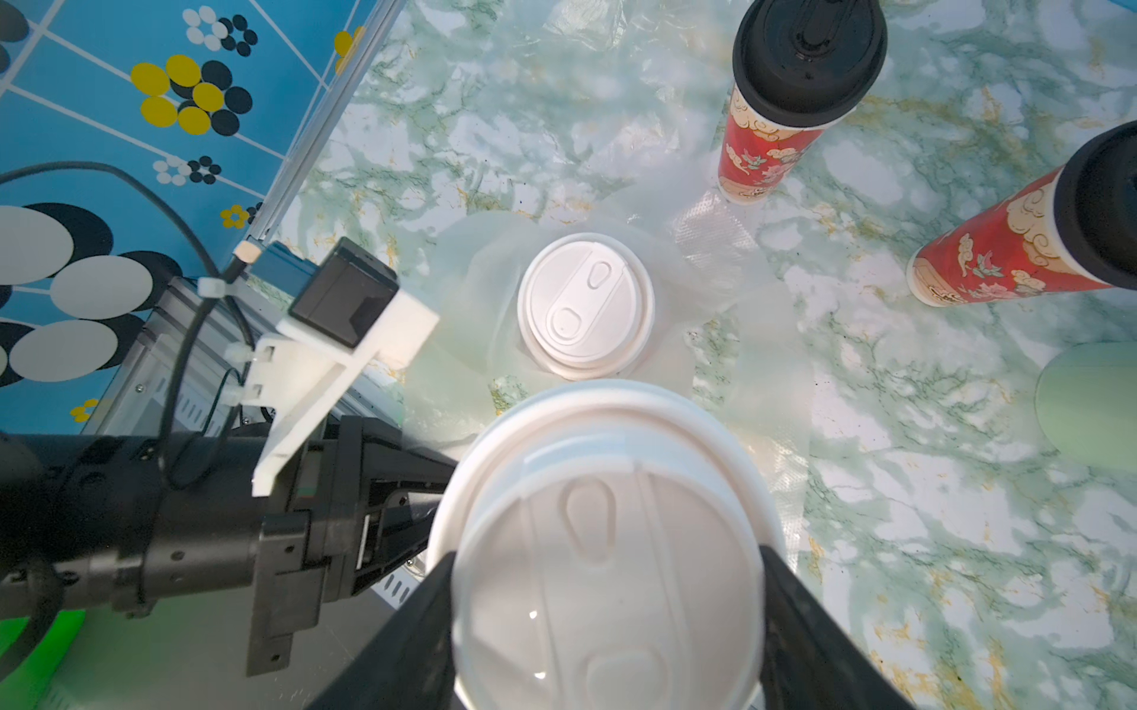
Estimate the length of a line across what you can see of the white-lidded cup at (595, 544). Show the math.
Real size ≈ 8.3 cm
Endpoints: (429, 544), (784, 544)
Apparent size = 784 − 429 = 355 px
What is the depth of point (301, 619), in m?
0.155
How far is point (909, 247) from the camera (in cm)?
39.4
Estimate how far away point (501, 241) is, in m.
0.444
